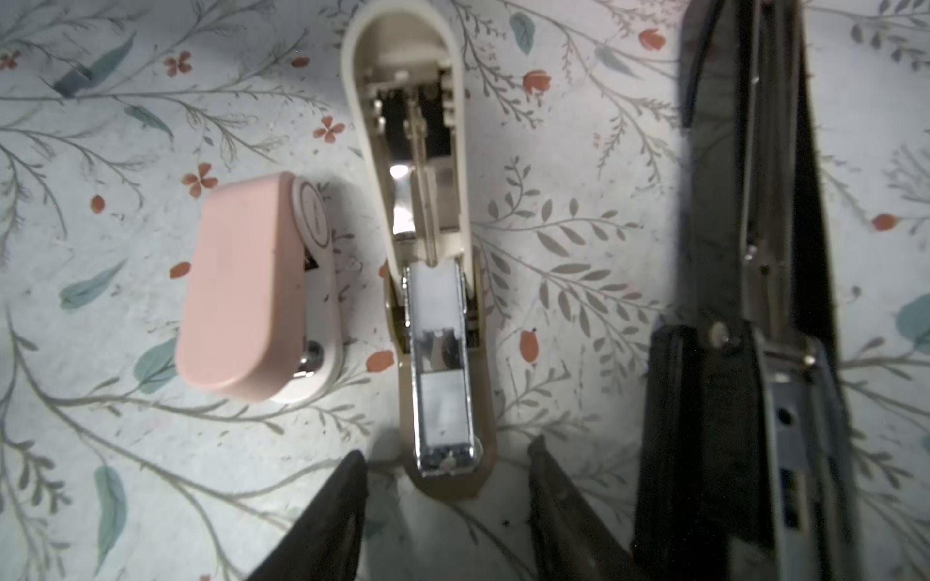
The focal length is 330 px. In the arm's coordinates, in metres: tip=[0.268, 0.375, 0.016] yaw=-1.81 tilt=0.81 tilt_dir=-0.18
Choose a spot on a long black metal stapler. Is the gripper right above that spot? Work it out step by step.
Long black metal stapler: at (745, 252)
Going straight down, the gripper lands at: (444, 468)
Offset right in the image ≈ 0.080 m
Offset up in the image ≈ 0.050 m
Image right, in the arm's axes = (cos(yaw), sin(yaw)) = (cos(-1.81), sin(-1.81)) = (-0.237, -0.972)
Image up, in the arm's axes = (-sin(yaw), cos(yaw)) = (0.972, -0.237)
Move = offset right × image right + offset up × image up = 0.080 × (-0.237, -0.972) + 0.050 × (0.972, -0.237) = (0.030, -0.090) m
New position = tip + move = (0.268, 0.375) + (0.030, -0.090) = (0.298, 0.285) m
Distance to move = √(0.030² + (-0.090)²) = 0.095 m
Lined up (within 0.02 m)? 0.095 ≥ 0.02, so no
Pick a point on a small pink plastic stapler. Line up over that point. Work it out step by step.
Small pink plastic stapler: at (252, 292)
Going straight down, the gripper lands at: (444, 468)
Offset right in the image ≈ -0.045 m
Offset up in the image ≈ 0.041 m
Image right, in the arm's axes = (cos(yaw), sin(yaw)) = (cos(-1.81), sin(-1.81)) = (-0.237, -0.972)
Image up, in the arm's axes = (-sin(yaw), cos(yaw)) = (0.972, -0.237)
Move = offset right × image right + offset up × image up = -0.045 × (-0.237, -0.972) + 0.041 × (0.972, -0.237) = (0.051, 0.034) m
New position = tip + move = (0.268, 0.375) + (0.051, 0.034) = (0.319, 0.409) m
Distance to move = √(0.051² + 0.034²) = 0.061 m
Lined up before the move (within 0.02 m)? 0.061 ≥ 0.02, so no
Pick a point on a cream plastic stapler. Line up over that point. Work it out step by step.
Cream plastic stapler: at (438, 327)
Going straight down, the gripper lands at: (444, 468)
Offset right in the image ≈ -0.001 m
Offset up in the image ≈ 0.036 m
Image right, in the arm's axes = (cos(yaw), sin(yaw)) = (cos(-1.81), sin(-1.81)) = (-0.237, -0.972)
Image up, in the arm's axes = (-sin(yaw), cos(yaw)) = (0.972, -0.237)
Move = offset right × image right + offset up × image up = -0.001 × (-0.237, -0.972) + 0.036 × (0.972, -0.237) = (0.035, -0.008) m
New position = tip + move = (0.268, 0.375) + (0.035, -0.008) = (0.303, 0.367) m
Distance to move = √(0.035² + (-0.008)²) = 0.036 m
Lined up before the move (within 0.02 m)? 0.036 ≥ 0.02, so no
